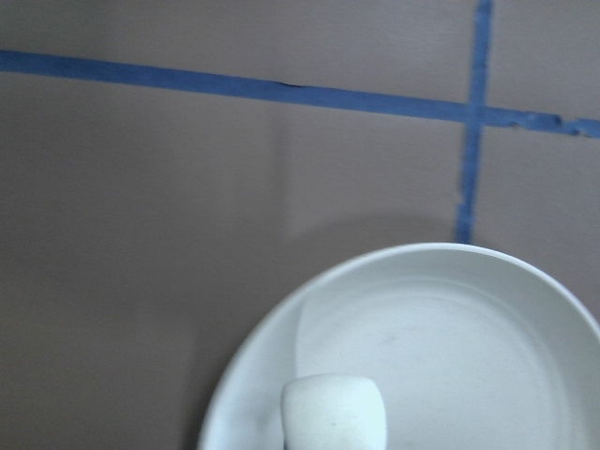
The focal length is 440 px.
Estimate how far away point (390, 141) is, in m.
0.23
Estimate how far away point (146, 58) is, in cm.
21.3
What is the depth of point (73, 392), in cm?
20.8
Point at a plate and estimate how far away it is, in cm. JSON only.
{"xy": [451, 327], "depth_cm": 22.7}
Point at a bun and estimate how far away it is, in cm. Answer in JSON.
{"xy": [333, 412], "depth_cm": 15.6}
